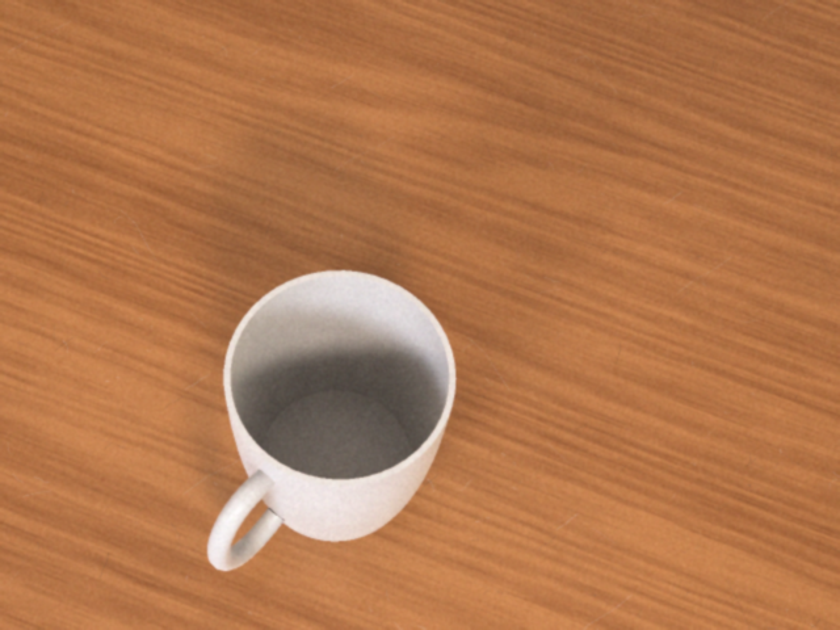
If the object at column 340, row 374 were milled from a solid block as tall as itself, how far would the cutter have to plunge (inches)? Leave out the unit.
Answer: 4.7
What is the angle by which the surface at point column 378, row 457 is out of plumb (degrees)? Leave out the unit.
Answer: 90
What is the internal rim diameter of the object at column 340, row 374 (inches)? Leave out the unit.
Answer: 3.7
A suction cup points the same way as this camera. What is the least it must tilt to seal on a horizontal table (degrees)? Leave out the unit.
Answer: 25
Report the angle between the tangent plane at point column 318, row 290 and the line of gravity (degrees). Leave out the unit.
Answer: 0
